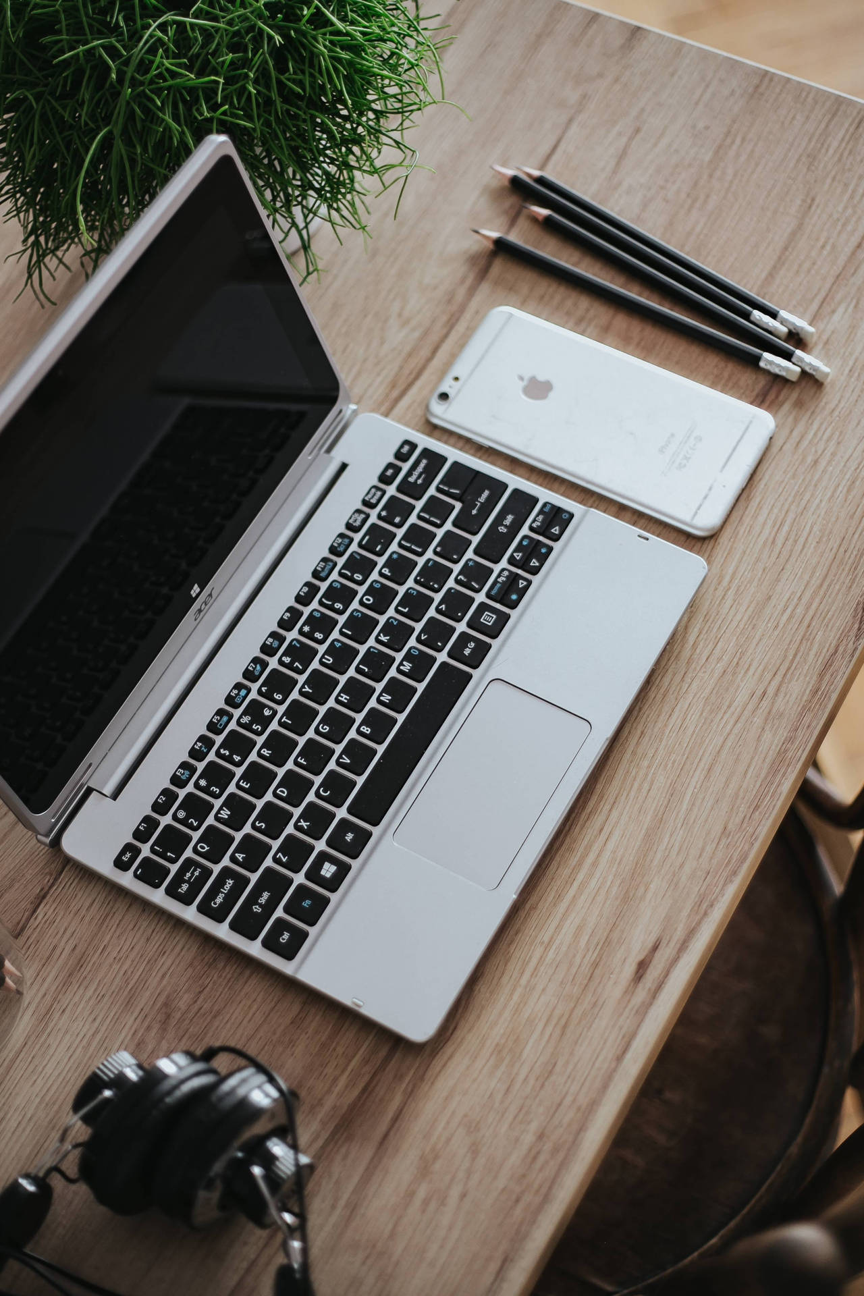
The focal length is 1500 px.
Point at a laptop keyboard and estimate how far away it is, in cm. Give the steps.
Location: (343, 700)
Opposite edges: (200, 910), (495, 478)
Size in the image = sqrt((495 - 200)**2 + (910 - 478)**2) = 523 px
Actual size ~ 24.4 cm
Distance from the camera = focal length * actual size / size in the image = 1500 * 24.4 / 523 = 70.0 cm
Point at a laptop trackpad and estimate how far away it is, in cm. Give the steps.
Location: (493, 783)
Opposite edges: (438, 863), (547, 703)
Size in the image = sqrt((547 - 438)**2 + (863 - 703)**2) = 194 px
Actual size ~ 8.8 cm
Distance from the camera = focal length * actual size / size in the image = 1500 * 8.8 / 194 = 68.0 cm
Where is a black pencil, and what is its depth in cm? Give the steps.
Location: (642, 305)
Opposite edges: (474, 229), (798, 374)
Size in the image = sqrt((798 - 474)**2 + (374 - 229)**2) = 355 px
Actual size ~ 18.5 cm
Distance from the camera = focal length * actual size / size in the image = 1500 * 18.5 / 355 = 78.2 cm
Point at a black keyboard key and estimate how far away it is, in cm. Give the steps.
Location: (408, 744)
Opposite edges: (360, 819), (457, 667)
Size in the image = sqrt((457 - 360)**2 + (819 - 667)**2) = 180 px
Actual size ~ 8.3 cm
Distance from the camera = focal length * actual size / size in the image = 1500 * 8.3 / 180 = 69.2 cm
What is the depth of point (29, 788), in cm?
66.3
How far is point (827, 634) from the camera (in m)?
0.712
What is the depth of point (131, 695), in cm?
69.6
